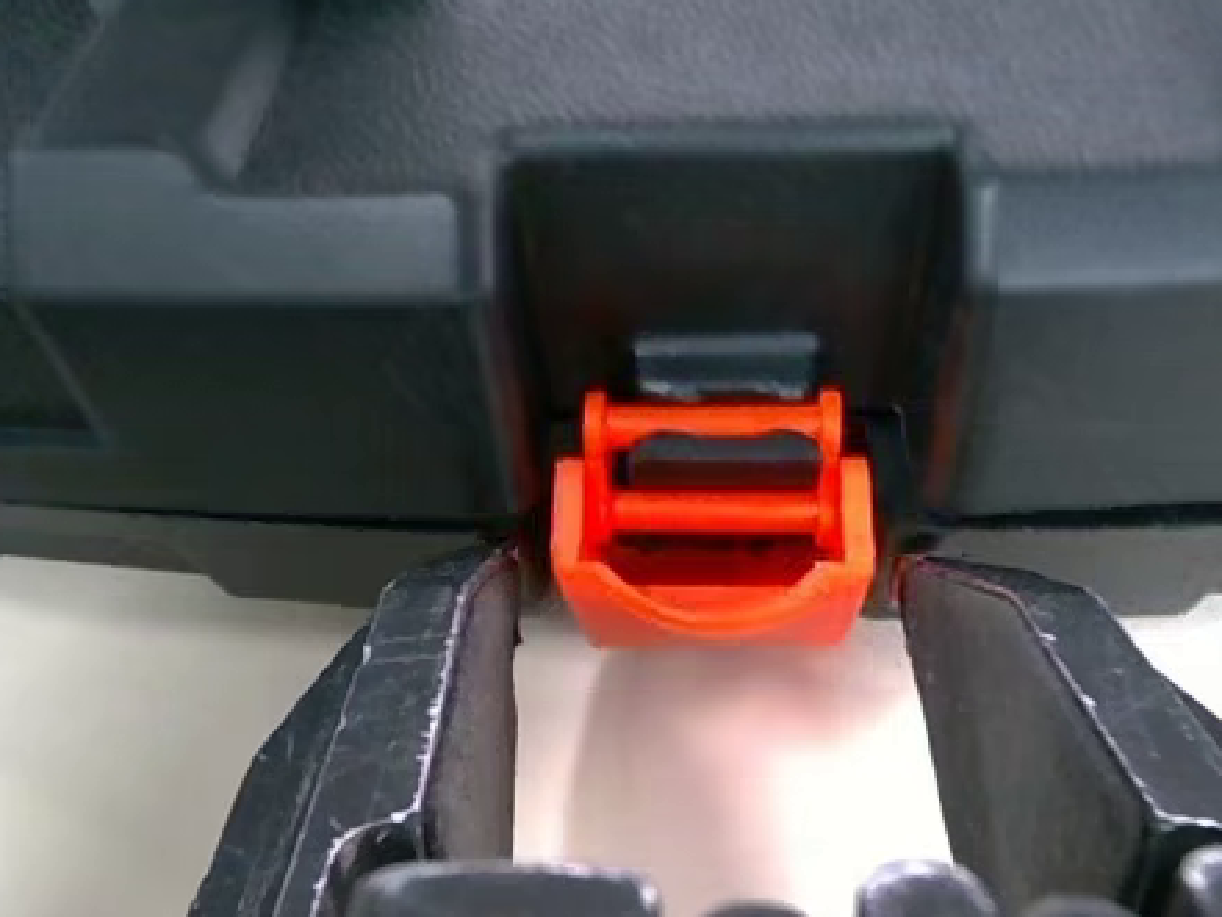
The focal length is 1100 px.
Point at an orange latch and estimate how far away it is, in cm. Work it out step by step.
Position in the image: (727, 558)
Endpoints: (555, 518), (871, 518)
Size in the image = 871 - 555 = 316 px
Actual size ≈ 2.7 cm
Distance = focal length * actual size / size in the image = 1100 * 2.7 / 316 = 9.4 cm
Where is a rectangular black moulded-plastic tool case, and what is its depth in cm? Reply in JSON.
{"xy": [198, 245], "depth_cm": 8.1}
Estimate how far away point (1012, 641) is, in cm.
8.3
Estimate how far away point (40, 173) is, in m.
0.09
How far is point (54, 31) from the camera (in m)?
0.10
